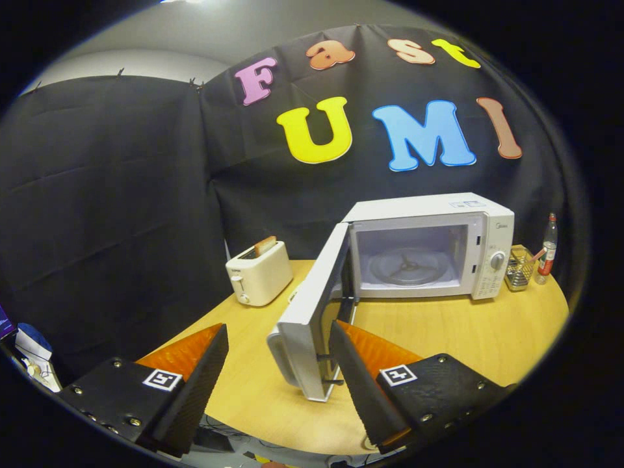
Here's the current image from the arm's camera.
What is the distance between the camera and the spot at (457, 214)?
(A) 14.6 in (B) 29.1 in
A
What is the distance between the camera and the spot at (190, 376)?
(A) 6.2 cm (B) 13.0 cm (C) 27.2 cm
A
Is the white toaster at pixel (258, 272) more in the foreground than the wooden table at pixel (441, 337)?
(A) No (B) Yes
A
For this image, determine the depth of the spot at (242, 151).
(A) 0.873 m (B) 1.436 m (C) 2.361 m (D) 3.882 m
A
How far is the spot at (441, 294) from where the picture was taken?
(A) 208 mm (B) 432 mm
B
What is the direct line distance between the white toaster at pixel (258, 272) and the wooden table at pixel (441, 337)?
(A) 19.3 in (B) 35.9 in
A
